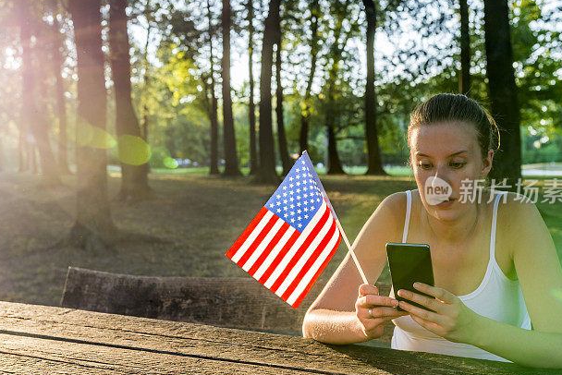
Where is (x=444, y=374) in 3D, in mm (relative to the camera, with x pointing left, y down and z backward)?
(-548, 630, -1993)

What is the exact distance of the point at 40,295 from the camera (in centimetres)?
770

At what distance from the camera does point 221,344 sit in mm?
2256

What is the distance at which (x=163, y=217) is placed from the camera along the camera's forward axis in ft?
48.6

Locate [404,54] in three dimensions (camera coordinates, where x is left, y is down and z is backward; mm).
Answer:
(-5409, -5865, -26008)

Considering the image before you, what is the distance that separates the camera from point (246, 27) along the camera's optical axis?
23.9 metres

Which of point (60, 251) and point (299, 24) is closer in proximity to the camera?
point (60, 251)

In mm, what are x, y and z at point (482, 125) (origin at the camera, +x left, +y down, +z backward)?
(-918, -285, -2720)

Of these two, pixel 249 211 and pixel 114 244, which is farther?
pixel 249 211

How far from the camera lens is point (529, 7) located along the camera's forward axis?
76.1ft

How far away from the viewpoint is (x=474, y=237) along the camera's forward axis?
2.81 m

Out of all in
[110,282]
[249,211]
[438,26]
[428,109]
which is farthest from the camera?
[438,26]

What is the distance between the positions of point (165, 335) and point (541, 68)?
38.3m

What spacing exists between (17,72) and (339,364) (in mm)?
32453

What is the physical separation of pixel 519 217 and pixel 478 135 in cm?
41

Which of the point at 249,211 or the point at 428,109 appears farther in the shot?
the point at 249,211

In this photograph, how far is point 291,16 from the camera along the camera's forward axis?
20806 mm

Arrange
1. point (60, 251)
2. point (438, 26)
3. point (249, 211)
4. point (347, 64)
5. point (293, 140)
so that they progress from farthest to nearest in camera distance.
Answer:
point (293, 140)
point (347, 64)
point (438, 26)
point (249, 211)
point (60, 251)

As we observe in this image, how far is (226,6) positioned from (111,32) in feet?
30.0

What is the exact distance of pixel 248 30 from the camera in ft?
79.6

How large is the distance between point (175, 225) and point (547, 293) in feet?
38.6

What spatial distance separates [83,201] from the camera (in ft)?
35.1

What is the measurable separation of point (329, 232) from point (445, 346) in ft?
2.66
